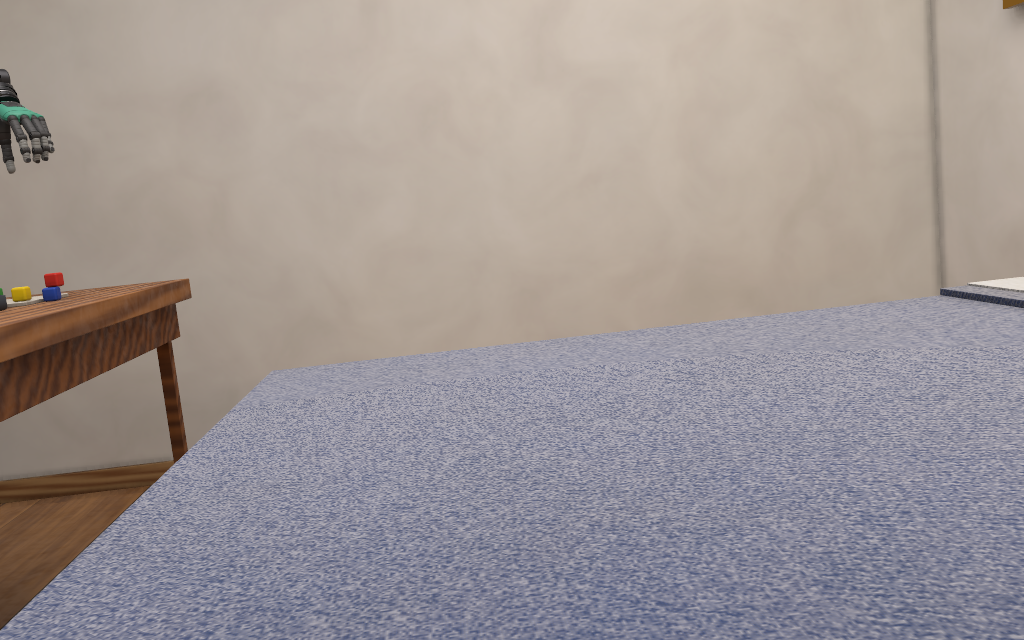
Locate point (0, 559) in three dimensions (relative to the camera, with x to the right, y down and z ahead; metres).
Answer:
(-1.509, 0.707, 2.627)

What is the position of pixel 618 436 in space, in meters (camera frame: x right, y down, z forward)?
(0.123, 0.135, 1.031)

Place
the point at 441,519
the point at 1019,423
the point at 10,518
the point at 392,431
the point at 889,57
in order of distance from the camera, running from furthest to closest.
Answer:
1. the point at 889,57
2. the point at 10,518
3. the point at 392,431
4. the point at 1019,423
5. the point at 441,519

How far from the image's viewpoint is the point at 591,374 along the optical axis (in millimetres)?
1412

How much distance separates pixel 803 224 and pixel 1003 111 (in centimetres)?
75.1

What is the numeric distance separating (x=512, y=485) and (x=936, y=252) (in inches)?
120.61

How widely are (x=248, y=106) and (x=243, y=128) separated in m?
0.079

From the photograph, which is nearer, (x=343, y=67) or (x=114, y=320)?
(x=114, y=320)

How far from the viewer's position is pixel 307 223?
322.3cm

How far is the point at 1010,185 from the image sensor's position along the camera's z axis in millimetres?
2980

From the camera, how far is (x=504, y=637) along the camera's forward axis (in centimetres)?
57.6

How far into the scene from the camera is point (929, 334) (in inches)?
57.49

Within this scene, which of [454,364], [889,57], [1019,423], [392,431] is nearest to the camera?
[1019,423]

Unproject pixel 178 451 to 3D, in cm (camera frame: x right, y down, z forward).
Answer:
(-82.5, 32.5, 220.3)

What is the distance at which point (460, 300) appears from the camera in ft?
10.838

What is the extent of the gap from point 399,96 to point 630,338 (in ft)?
5.930

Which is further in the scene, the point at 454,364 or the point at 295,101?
the point at 295,101

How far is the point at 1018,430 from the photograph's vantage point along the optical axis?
2.956ft

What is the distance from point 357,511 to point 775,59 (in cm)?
292.5

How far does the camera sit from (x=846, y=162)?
3369 millimetres

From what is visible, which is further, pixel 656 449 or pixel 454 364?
pixel 454 364

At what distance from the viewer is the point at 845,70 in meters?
3.328

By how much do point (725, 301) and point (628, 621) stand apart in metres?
2.918
